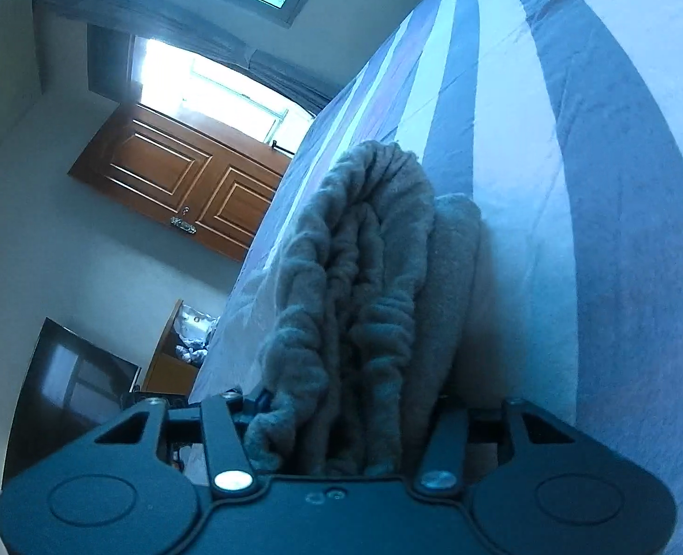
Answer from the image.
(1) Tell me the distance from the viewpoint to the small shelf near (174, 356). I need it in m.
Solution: 1.64
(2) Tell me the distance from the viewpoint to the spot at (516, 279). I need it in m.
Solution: 0.14
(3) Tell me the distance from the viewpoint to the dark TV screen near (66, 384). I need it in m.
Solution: 1.36
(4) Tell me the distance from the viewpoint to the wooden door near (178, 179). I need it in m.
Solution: 2.09
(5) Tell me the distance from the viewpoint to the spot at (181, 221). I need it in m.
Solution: 2.05
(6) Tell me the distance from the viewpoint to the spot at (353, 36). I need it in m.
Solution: 1.39
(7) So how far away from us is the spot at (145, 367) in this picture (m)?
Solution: 1.75
